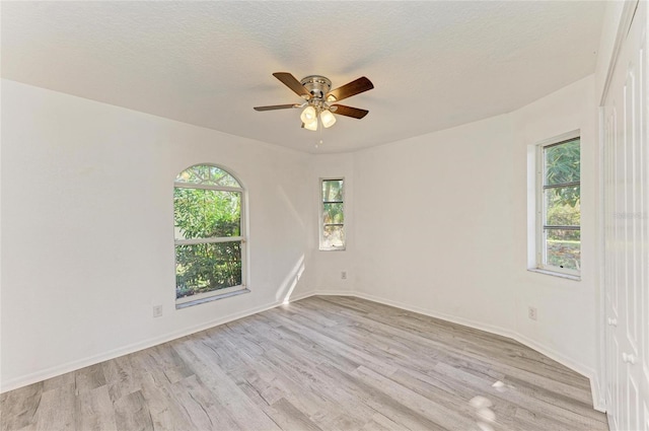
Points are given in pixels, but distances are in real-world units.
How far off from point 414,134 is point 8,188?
4215 millimetres

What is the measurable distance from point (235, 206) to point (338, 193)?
6.08 ft

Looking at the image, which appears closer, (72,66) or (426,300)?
(72,66)

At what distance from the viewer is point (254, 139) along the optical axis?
12.6 feet

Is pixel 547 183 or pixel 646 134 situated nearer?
pixel 646 134

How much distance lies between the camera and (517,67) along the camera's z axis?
6.77 feet

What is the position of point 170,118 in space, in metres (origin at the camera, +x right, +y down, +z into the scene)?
(-1.74, -1.10, 3.03)

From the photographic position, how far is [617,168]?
131 centimetres

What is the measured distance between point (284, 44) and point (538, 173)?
2814 millimetres

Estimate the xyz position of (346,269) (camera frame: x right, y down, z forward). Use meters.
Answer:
(0.38, 0.95, 4.71)

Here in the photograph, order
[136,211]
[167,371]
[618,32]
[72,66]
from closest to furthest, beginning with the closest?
[618,32], [72,66], [167,371], [136,211]

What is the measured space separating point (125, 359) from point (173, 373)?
2.16ft

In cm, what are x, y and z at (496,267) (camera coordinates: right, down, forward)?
(200, 60, 311)

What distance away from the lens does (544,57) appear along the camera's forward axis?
193 centimetres

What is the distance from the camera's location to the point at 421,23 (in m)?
1.58

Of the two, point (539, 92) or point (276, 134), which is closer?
point (539, 92)

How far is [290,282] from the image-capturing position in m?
4.36

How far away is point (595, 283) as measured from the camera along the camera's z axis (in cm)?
205

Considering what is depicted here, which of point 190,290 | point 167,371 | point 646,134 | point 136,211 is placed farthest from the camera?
point 190,290

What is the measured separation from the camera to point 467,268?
3.34 m

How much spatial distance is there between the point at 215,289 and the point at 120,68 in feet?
8.58

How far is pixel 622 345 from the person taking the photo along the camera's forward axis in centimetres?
125

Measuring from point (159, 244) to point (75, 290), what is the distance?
2.56ft
